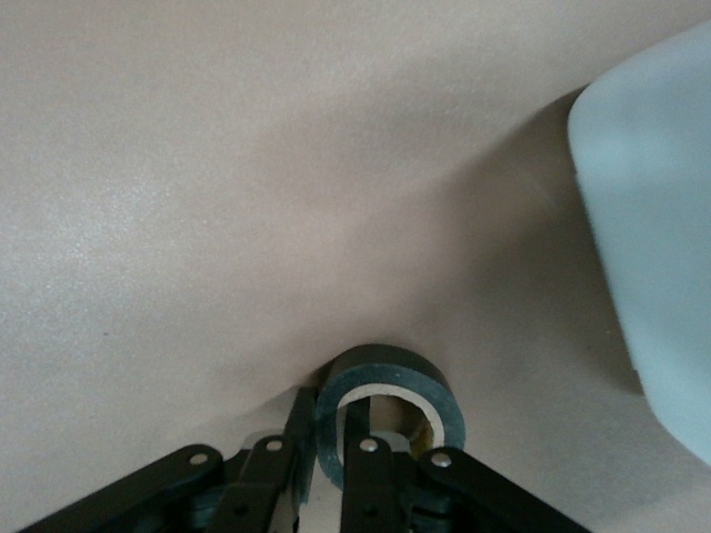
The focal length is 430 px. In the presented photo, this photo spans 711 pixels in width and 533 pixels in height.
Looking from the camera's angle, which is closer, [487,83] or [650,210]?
[650,210]

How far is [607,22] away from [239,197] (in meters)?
0.139

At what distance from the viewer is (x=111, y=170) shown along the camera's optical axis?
0.142 m

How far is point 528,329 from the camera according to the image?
165 millimetres

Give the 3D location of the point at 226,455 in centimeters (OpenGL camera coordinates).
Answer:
(-5.1, -7.1, -16.4)

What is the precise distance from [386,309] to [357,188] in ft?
0.147

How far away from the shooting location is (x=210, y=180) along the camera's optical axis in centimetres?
14.5

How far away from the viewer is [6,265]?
145mm

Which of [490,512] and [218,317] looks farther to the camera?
[218,317]

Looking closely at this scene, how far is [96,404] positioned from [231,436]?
50 mm

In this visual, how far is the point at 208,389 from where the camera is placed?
0.521 ft

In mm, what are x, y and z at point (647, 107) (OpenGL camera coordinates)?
(71, 41, -106)

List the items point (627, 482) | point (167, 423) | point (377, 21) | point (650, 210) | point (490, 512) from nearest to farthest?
point (490, 512) < point (650, 210) < point (377, 21) < point (167, 423) < point (627, 482)

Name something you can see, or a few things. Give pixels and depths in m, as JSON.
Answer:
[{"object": "dark tape roll", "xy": [383, 379], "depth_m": 0.145}]

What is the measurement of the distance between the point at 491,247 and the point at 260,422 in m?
0.109

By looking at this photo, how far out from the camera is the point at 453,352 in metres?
0.164

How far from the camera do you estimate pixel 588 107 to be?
0.426 feet

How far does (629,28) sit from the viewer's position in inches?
5.77
